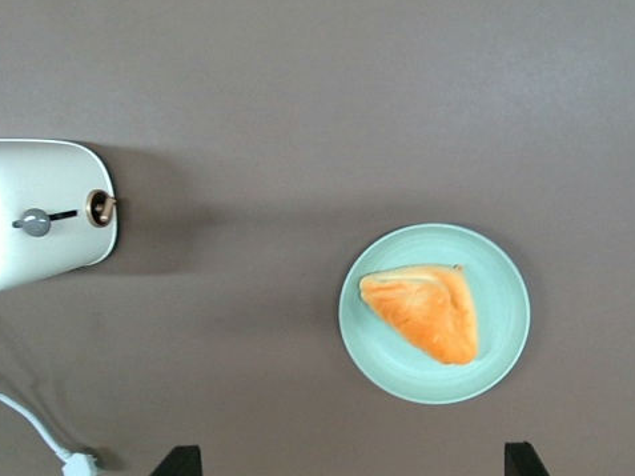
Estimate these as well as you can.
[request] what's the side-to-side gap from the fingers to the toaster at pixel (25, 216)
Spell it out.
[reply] Thirty centimetres left.
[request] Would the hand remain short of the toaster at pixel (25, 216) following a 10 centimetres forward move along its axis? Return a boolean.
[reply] True
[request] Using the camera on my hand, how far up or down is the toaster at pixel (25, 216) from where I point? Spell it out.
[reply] Six centimetres up.
